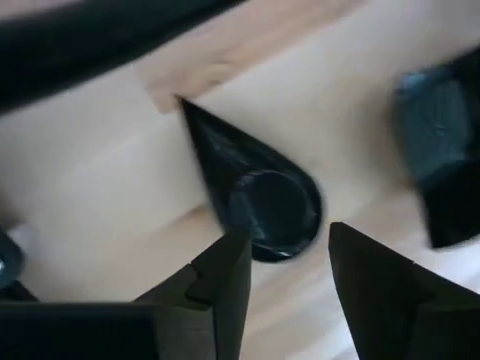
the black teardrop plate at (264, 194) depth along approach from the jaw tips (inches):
1.7
